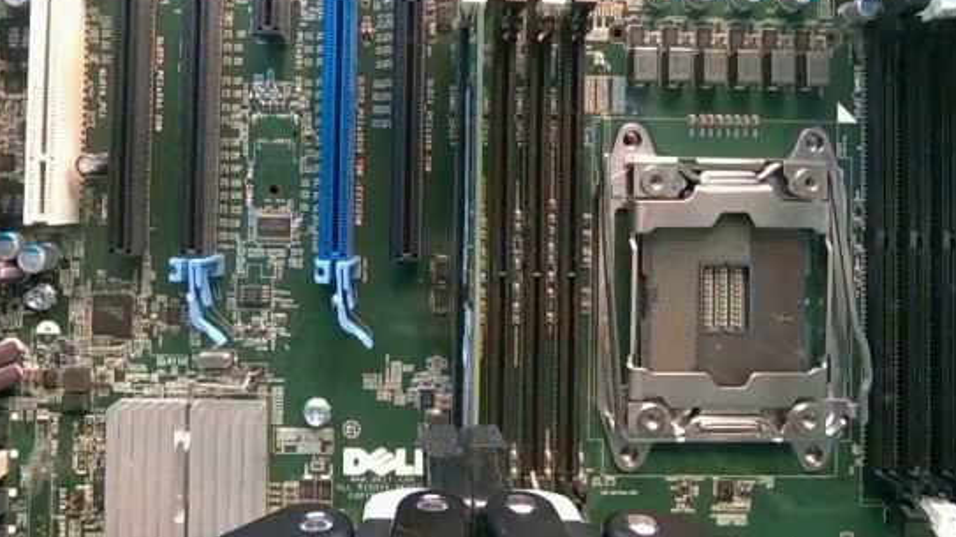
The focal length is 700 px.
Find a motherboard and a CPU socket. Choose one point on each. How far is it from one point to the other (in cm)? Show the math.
Motherboard: pixel (507, 122), depth ≈ 20.7 cm
CPU socket: pixel (726, 301), depth ≈ 20.7 cm
Offset in the image plane ≈ 8.5 cm
Depth offset = 20.7 - 20.7 = 0.0 cm
Distance = √(offset in the image plane² + depth offset²) = √(8.5² + 0.0²) = 8.5 cm
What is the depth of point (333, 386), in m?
0.21
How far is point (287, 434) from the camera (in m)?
0.20
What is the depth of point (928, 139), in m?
0.21
